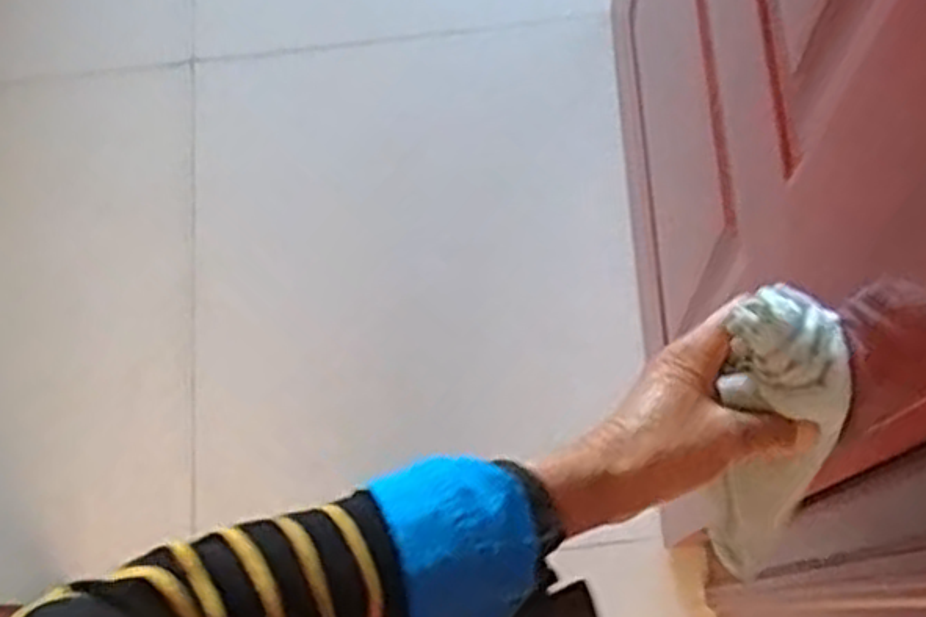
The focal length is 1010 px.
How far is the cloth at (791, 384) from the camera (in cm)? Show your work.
Edges: (771, 285), (751, 578)
Physical span ≈ 15.0 cm
Span in the image = sqrt((771 - 751)^2 + (578 - 285)^2) = 294 px
Distance = focal length * physical span / span in the image = 1010 * 15.0 / 294 = 51.5 cm
